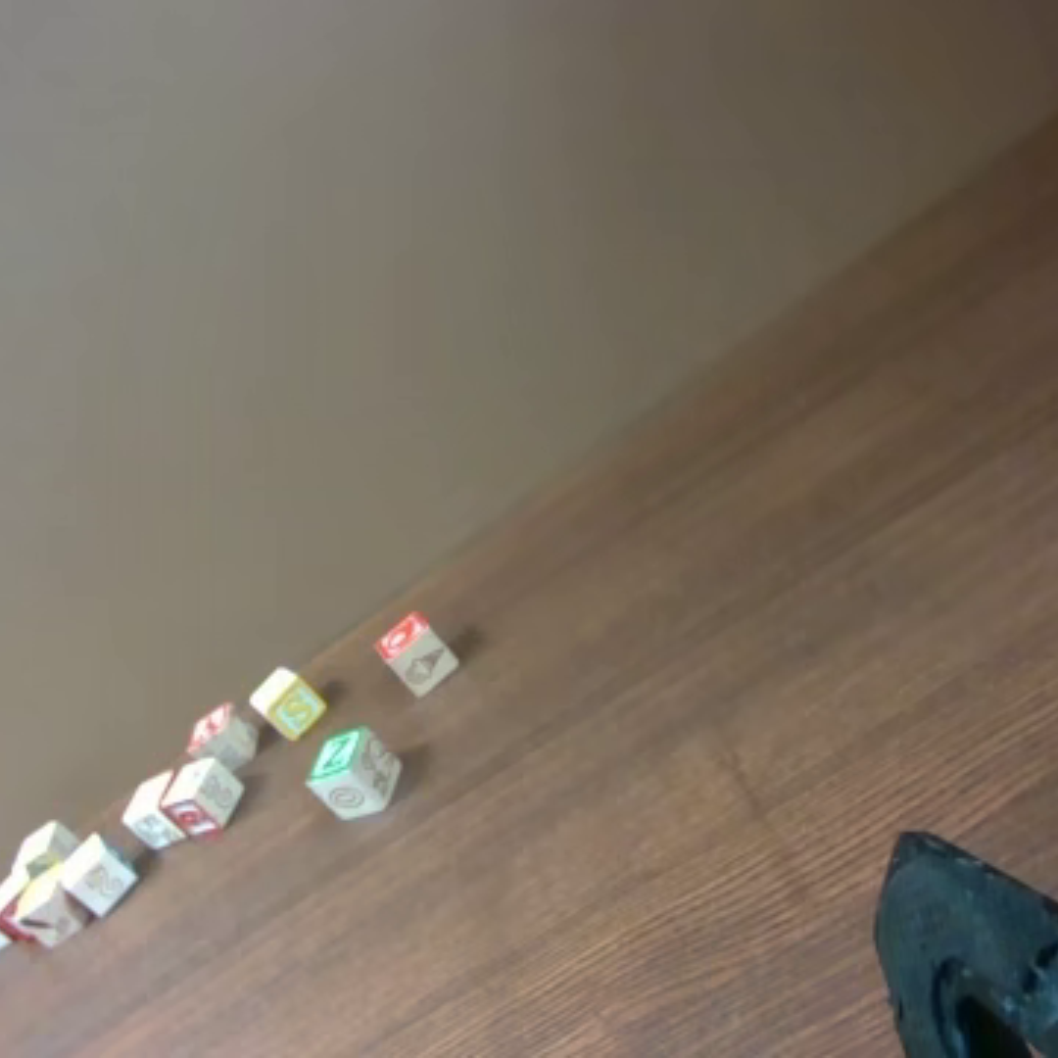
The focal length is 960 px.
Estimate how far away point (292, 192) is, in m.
0.548
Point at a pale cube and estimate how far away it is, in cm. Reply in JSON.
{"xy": [204, 792], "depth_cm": 54.0}
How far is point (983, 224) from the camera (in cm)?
52.8
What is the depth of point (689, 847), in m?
0.323
